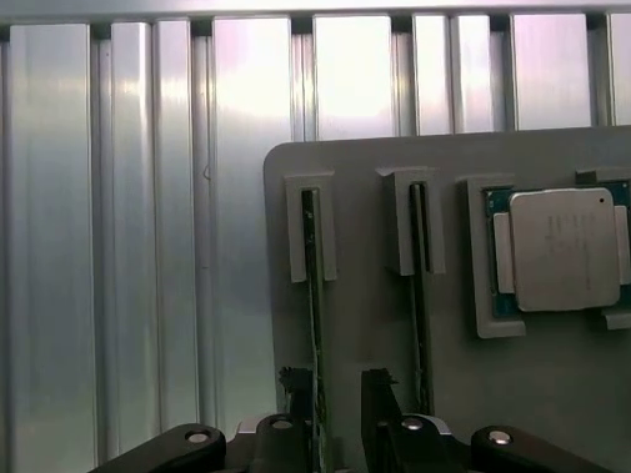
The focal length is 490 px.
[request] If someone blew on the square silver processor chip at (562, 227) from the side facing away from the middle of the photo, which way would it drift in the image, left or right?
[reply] left
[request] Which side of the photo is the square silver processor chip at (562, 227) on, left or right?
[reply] right
